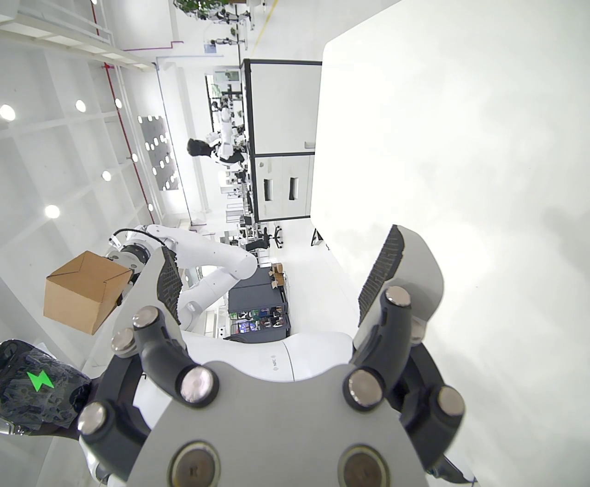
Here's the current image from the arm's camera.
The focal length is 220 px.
(1) Please tell me the depth of pixel (236,214) as seen from the camera. Measure in cm. Number only.
Solution: 684
(2) does pixel (403,158) sit further than 80 cm away from the lens
Solution: no
(3) If you stretched a string from pixel (130,122) straight to pixel (403,158), how long would it be? Measure in cm. Number only.
Solution: 754
(4) From where the camera stands, is pixel (67,170) or pixel (130,122) closer?
Solution: pixel (67,170)
(5) At what distance from the camera does pixel (84,161) appear? Measure in cm. Number only.
Solution: 446
